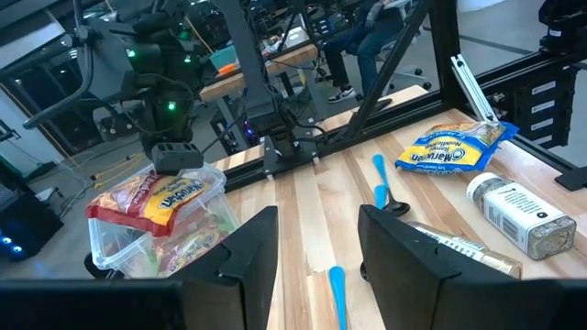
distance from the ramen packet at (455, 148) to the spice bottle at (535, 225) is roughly 0.17 metres
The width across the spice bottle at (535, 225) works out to 0.06 metres.
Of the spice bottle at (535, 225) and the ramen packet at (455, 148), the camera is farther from the ramen packet.
